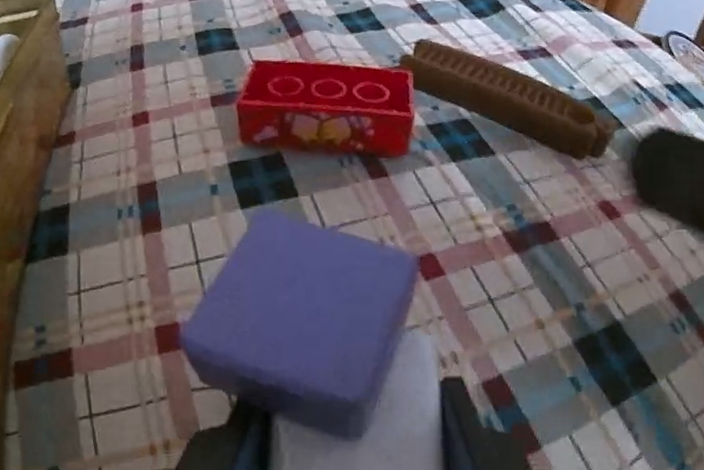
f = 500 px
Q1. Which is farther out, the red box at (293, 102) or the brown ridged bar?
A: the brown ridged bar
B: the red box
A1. A

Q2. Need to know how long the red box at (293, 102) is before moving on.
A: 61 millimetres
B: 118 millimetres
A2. A

